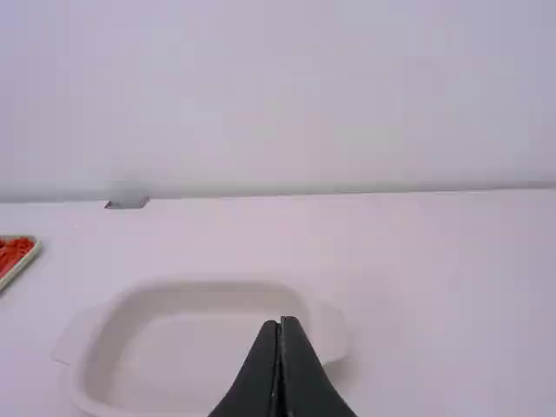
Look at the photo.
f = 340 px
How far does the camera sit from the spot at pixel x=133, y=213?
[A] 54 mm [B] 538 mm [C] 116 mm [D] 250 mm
B
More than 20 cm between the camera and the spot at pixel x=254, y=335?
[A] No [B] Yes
B
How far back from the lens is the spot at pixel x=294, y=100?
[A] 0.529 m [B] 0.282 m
A
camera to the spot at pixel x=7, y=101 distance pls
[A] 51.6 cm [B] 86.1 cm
A
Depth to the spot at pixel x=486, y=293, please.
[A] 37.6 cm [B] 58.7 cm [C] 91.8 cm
A
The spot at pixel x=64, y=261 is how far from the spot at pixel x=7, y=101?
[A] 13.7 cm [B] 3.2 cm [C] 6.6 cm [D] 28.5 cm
D
